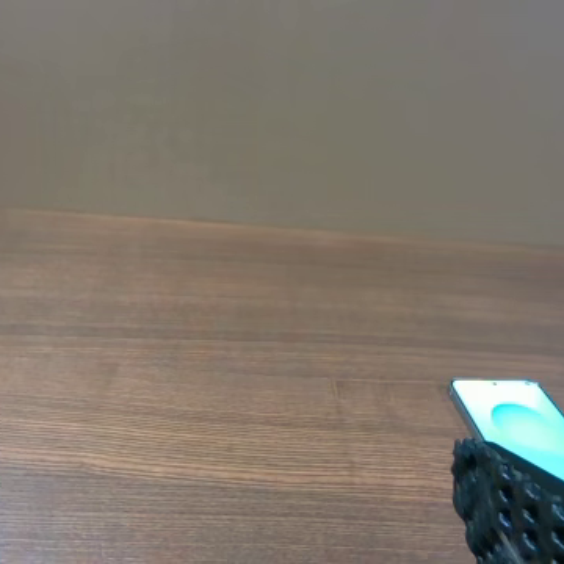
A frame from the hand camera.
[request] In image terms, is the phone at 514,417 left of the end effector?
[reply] no
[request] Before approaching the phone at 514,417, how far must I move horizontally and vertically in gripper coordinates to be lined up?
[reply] right: 0.198 m, down: 0.164 m
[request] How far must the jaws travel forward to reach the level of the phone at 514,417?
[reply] approximately 0.202 m
